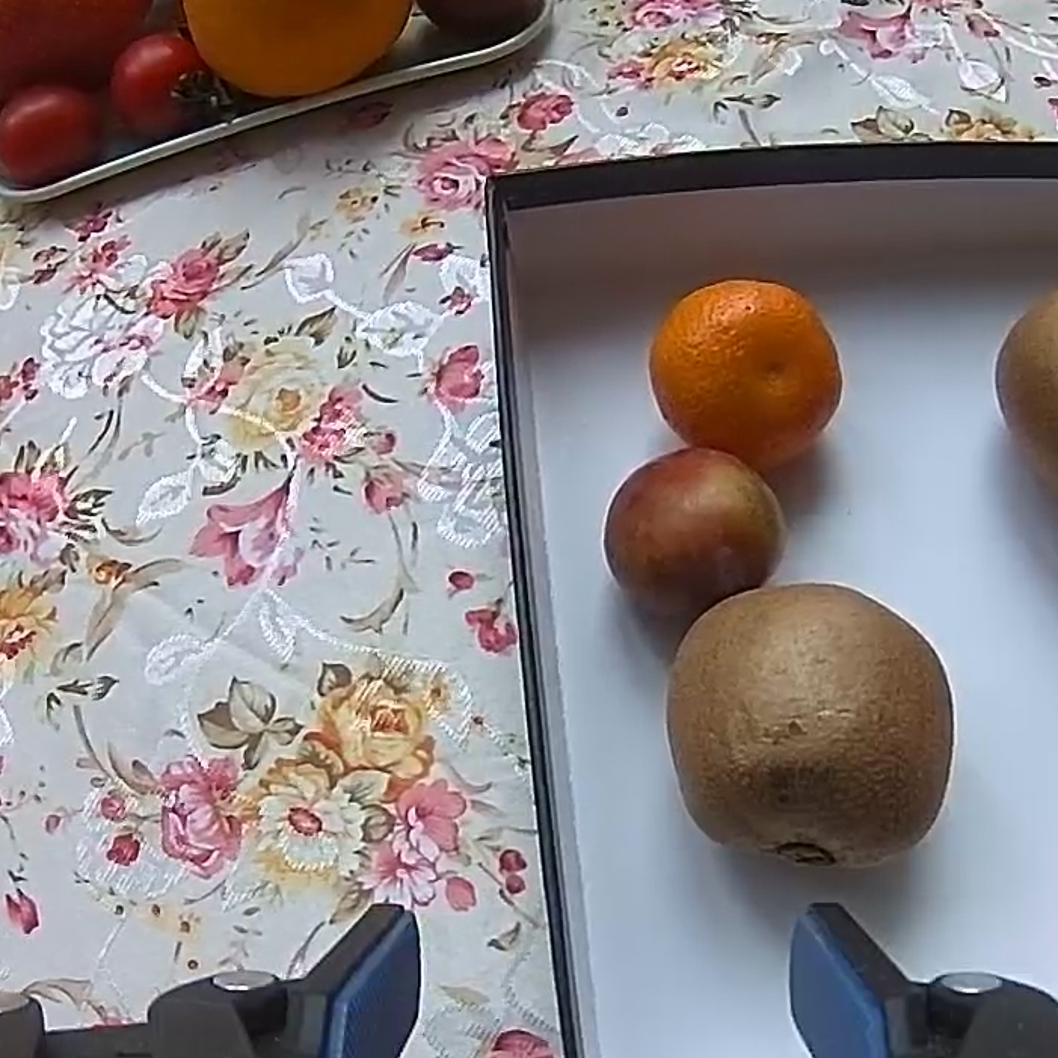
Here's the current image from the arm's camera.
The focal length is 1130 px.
Input: What's the kiwi at (803, 701)'s width? Roughly is fine. Use a full sentence.
Output: Edge to edge, the kiwi at (803, 701) spans 0.05 m.
